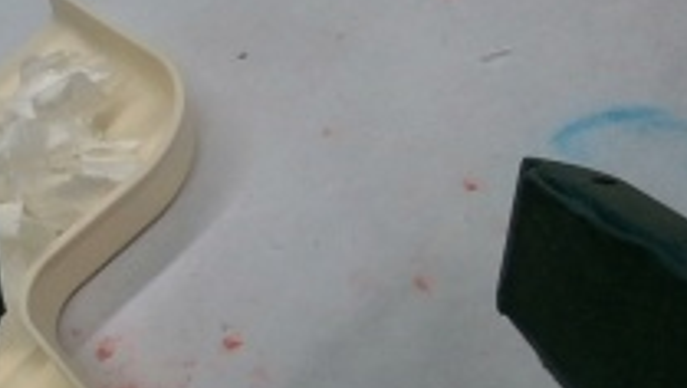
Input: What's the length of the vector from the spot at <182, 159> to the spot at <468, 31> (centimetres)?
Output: 8.8 cm
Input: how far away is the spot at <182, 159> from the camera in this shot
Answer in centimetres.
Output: 19.3 cm
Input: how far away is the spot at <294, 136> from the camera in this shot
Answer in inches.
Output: 7.9 in
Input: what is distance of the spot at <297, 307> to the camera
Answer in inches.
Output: 6.6 in
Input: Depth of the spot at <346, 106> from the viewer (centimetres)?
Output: 20.4 cm
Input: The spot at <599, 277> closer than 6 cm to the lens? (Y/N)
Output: N
